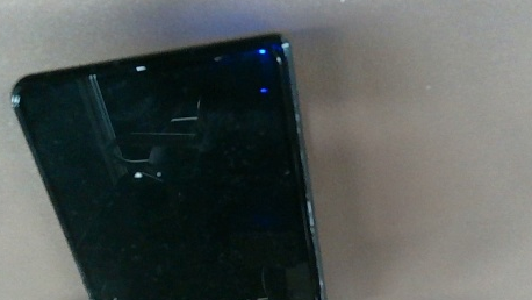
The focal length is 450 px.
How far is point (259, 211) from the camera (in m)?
0.12
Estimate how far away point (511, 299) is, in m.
0.16
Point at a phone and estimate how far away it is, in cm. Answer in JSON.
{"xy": [169, 155], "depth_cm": 11.7}
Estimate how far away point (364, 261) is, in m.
0.15
